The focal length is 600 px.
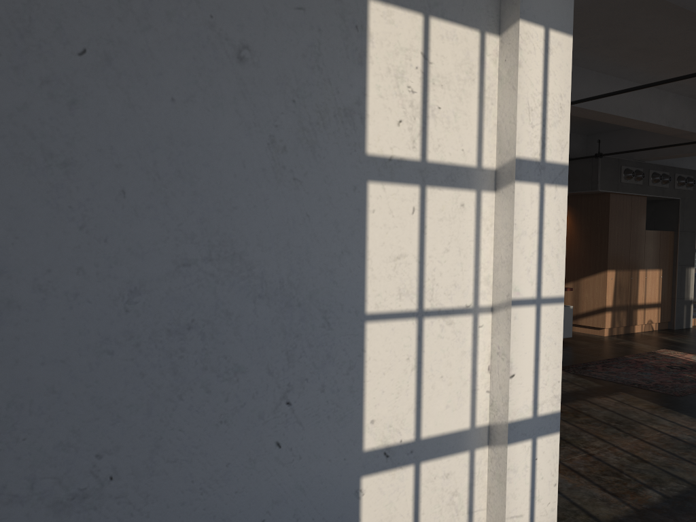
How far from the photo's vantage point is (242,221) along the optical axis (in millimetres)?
2343

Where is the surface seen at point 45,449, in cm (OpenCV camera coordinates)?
(-109, 58, 200)

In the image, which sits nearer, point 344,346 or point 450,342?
point 344,346

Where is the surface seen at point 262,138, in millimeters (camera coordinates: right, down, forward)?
(-437, -535, 2370)

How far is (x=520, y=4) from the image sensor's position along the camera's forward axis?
294cm

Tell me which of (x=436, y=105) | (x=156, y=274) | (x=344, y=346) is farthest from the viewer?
(x=436, y=105)

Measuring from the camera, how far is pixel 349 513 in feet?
8.82

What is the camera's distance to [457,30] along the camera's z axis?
290 cm

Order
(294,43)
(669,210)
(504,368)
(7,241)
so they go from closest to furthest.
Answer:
(7,241), (294,43), (504,368), (669,210)

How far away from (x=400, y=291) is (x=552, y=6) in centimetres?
166

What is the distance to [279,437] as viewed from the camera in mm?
2480

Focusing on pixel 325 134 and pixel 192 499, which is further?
pixel 325 134

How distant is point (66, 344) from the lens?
2017mm

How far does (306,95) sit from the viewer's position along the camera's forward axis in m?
2.47

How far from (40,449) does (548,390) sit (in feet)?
7.78

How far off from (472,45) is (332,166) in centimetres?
102

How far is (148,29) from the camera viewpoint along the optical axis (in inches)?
83.1

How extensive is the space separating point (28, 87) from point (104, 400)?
1063 mm

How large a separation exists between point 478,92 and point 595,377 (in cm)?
579

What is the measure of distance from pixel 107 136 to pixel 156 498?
131 cm

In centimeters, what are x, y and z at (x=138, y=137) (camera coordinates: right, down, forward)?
(-83, -48, 211)

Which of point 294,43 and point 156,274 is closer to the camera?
point 156,274

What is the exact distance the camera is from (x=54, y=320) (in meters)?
1.99
